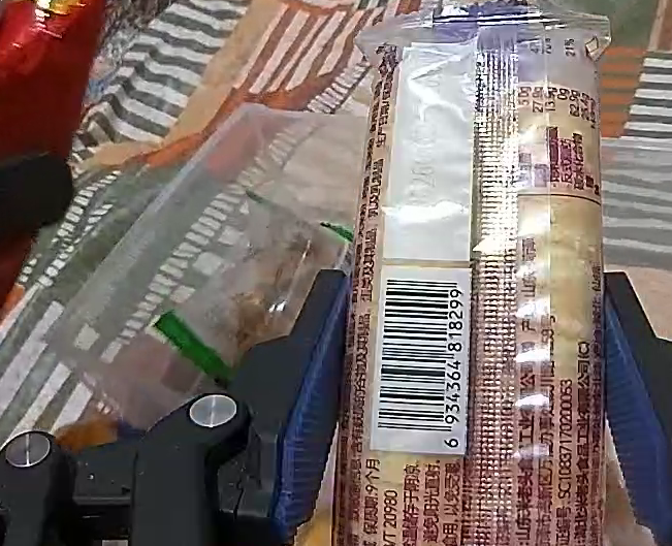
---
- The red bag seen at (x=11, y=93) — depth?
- The red bag seen at (x=11, y=93) sits about 13.5 cm away.
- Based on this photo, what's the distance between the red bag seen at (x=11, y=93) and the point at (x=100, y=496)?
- It comes to 10.2 cm.
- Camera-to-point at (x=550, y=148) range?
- I'd say 10.6 cm.
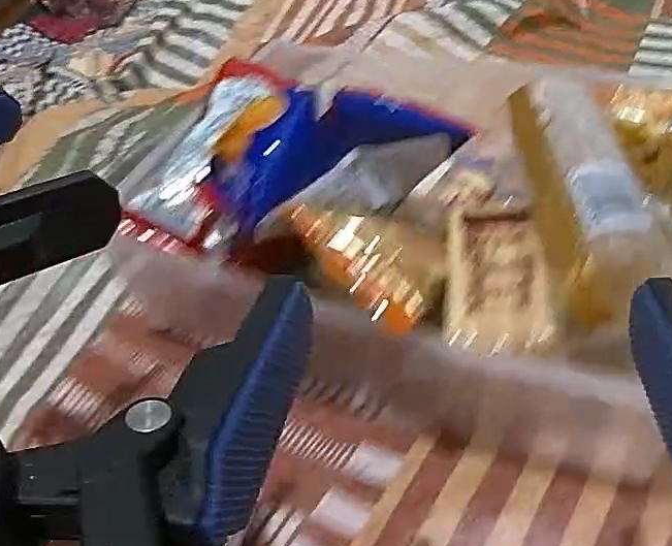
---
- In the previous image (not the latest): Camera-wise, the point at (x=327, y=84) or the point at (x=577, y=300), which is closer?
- That would be the point at (x=577, y=300).
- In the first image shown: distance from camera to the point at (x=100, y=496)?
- Roughly 7.6 cm from the viewpoint.
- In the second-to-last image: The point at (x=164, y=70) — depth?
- It's roughly 60.6 cm from the lens.
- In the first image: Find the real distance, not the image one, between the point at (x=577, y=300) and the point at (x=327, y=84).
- 39.3 cm
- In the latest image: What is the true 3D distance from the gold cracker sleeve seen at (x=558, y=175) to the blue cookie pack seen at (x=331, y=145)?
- Roughly 8.1 cm.
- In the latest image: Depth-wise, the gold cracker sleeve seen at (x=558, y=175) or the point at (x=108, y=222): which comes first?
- The point at (x=108, y=222) is closer to the camera.
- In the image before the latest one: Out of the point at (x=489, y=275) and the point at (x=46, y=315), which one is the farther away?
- The point at (x=46, y=315) is further away.
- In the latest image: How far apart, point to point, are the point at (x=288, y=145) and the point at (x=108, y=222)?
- Best guess: 8.3 cm.
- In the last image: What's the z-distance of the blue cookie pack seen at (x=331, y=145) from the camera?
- 22.2 cm or so.
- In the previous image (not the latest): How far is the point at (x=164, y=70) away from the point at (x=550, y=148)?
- approx 57.1 cm
